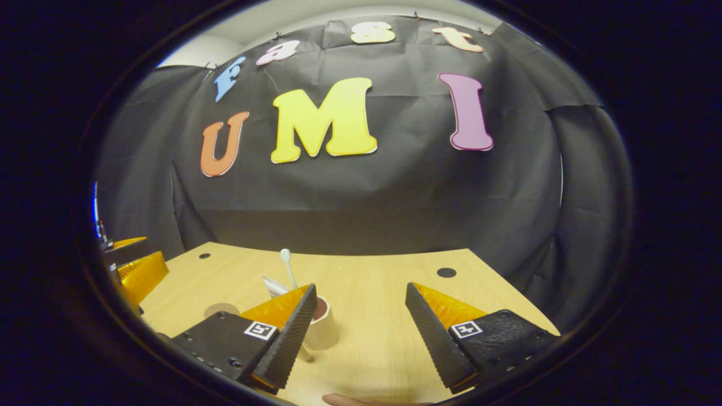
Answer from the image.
> Need depth of the spot at column 490, row 310 from the camera. (in metres) Tell me briefly.
Close to 0.228m.
> Which is nearer to us in this shot, the spot at column 476, row 186 or the spot at column 304, row 213? Reply in plain English.
The spot at column 476, row 186, by the look of it.
> what depth is the spot at column 211, row 248 at
(in metres) Tell me briefly.
0.528m, roughly.
> Distance of the spot at column 515, row 193 from the lens in metres? Tell me briefly.
Close to 0.433m.
> Is it the case that the spot at column 269, row 323 lies farther from the camera than the spot at column 484, row 131?
nope
